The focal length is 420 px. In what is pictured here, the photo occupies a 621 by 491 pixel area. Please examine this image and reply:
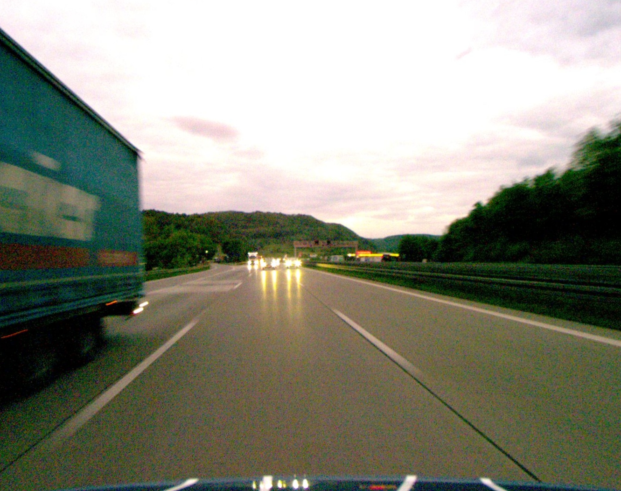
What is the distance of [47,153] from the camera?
5.11 metres

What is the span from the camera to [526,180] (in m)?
76.5

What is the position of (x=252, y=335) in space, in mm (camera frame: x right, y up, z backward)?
(-1316, -1979, -9138)

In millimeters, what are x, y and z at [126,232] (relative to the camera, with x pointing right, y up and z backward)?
(-3681, 253, -8065)

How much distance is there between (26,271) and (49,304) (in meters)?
0.61

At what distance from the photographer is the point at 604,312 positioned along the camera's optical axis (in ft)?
35.0

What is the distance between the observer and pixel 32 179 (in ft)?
15.7

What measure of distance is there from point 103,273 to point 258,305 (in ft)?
27.8

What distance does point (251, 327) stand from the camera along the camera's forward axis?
33.1ft

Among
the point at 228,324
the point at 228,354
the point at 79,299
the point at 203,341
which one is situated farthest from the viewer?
the point at 228,324

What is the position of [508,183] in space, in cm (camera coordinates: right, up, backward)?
(3217, 1003, -7461)

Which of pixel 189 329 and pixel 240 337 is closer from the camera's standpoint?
pixel 240 337

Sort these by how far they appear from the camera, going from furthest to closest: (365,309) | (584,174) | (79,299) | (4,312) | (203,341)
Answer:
(584,174), (365,309), (203,341), (79,299), (4,312)

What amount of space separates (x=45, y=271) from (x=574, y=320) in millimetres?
10662

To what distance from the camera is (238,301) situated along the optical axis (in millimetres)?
16279

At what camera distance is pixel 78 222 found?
5.96 m

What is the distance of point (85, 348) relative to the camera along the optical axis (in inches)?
245

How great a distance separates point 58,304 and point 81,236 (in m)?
1.25

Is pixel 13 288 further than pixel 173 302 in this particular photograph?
No

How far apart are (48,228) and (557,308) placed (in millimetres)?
11815

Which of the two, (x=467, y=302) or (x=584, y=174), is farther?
(x=584, y=174)

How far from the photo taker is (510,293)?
42.3ft

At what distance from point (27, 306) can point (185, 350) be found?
11.3ft
